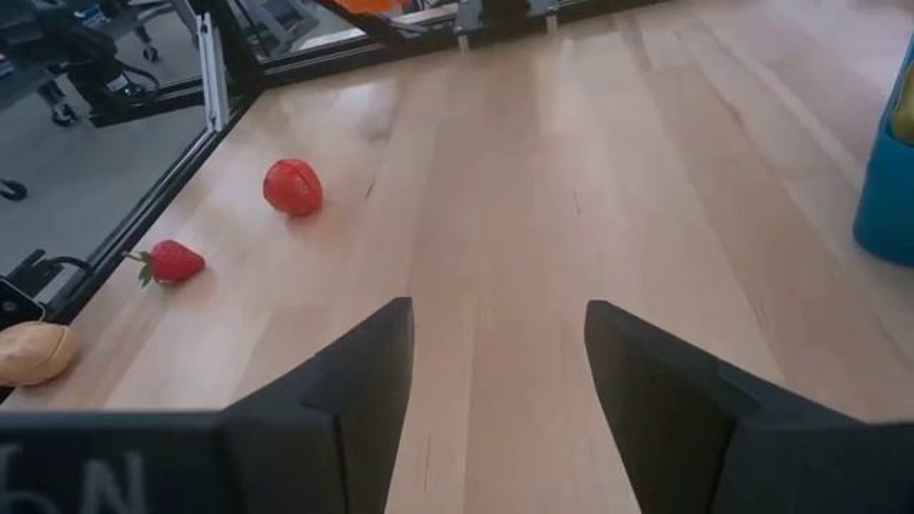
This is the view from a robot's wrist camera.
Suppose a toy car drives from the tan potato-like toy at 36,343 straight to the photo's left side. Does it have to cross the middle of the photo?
no
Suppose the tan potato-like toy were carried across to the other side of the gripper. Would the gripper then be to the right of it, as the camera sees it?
no
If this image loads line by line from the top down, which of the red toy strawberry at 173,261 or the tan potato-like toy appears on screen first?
the red toy strawberry
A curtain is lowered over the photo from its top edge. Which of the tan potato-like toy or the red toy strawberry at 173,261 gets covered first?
the red toy strawberry
